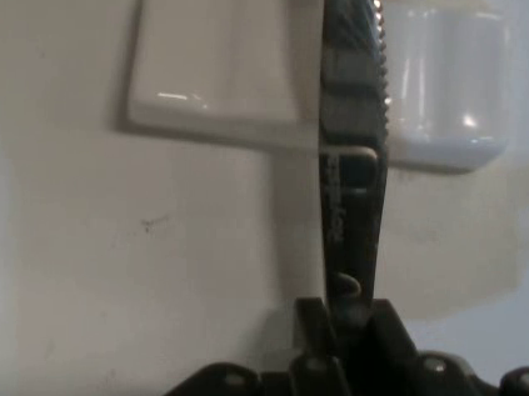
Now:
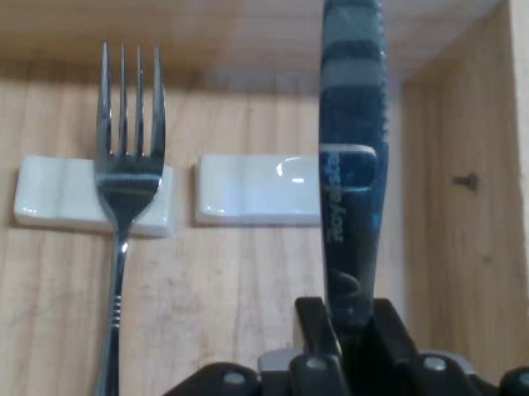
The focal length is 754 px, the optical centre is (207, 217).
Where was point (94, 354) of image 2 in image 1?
out of view
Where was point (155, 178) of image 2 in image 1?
out of view
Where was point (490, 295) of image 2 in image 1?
out of view
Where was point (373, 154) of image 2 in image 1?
moved
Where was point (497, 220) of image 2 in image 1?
out of view
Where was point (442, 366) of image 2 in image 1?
on the gripper
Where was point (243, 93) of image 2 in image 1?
out of view
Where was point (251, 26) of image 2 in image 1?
out of view
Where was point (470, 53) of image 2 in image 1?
out of view
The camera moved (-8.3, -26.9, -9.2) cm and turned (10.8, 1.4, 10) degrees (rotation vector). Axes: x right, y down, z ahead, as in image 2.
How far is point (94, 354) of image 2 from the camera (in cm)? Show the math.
Match in image 1: out of view, so can't triangulate
Depth by eye ~ 36.2 cm
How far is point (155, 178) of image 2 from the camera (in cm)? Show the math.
Match in image 1: out of view, so can't triangulate
Depth by eye ~ 36.5 cm
